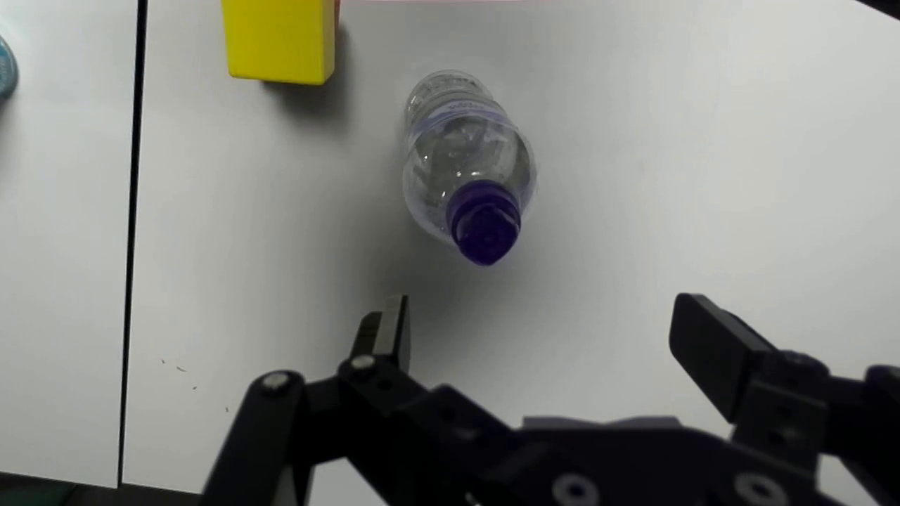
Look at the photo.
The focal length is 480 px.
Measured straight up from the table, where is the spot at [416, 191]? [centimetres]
19.0 cm

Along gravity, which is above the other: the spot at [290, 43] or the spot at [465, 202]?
The spot at [465, 202]

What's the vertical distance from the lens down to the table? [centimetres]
42.4 cm

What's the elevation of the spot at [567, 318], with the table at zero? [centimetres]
0.0 cm

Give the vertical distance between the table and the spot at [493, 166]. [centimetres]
20.3 cm

